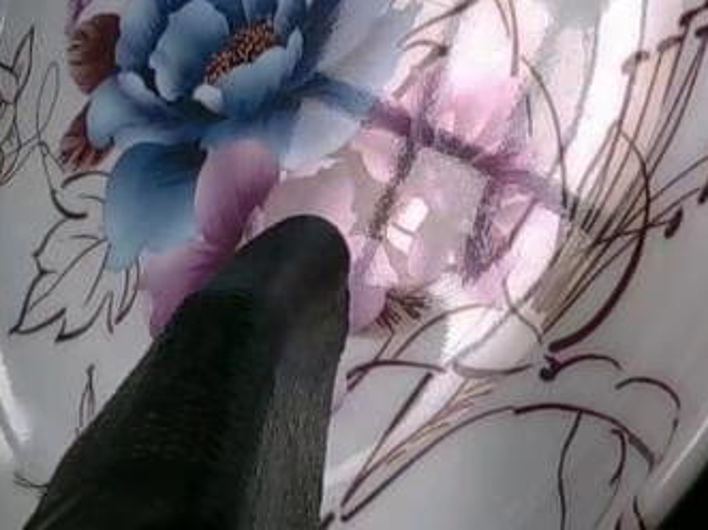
Operator: Which of the surface at <41, 28> and the surface at <555, 460> is the camera farther from?
Robot: the surface at <41, 28>
Operator: Between the surface at <694, 65> and the surface at <270, 1>, how much farther out is the latter?
Robot: 5.4 centimeters
Operator: please estimate depth for the surface at <621, 411>
Robot: 8.7 centimeters
Operator: Given the surface at <413, 501> and the surface at <255, 364>, return the one closer to the camera.
Robot: the surface at <255, 364>
Operator: Measure the surface at <270, 1> to the surface at <694, 65>, straight line.
Robot: 7.9 centimeters
